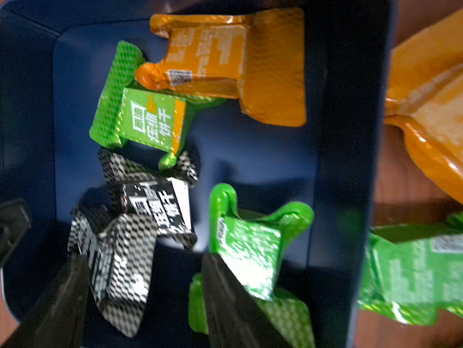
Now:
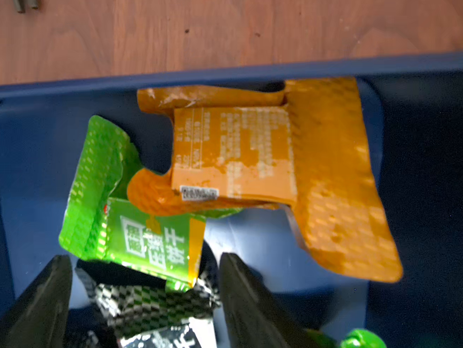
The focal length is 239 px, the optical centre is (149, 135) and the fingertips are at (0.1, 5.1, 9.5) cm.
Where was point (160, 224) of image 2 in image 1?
[156, 105]
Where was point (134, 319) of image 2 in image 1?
[134, 179]
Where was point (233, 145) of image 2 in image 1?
[206, 47]
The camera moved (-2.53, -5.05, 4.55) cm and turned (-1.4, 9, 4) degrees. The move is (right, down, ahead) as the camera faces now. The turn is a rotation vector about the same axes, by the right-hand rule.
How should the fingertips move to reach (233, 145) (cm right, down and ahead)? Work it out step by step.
In image 1: (206, 47)
Lens distortion: small, but non-square pixels can throw off triangulation
Depth ≈ 8.4 cm
Right of the camera = (x − centre x) × depth / focal length = (233 − 149) × 8.4 / 239 = 3.0 cm
Down from the camera = (y − centre y) × depth / focal length = (145 − 135) × 8.4 / 239 = 0.4 cm
Offset = (right, down, depth) − fingertips = (3.0, 0.4, 8.4) − (0.1, 5.1, 9.5) = (2.9, -4.7, -1.1) cm
Between the fingers? no
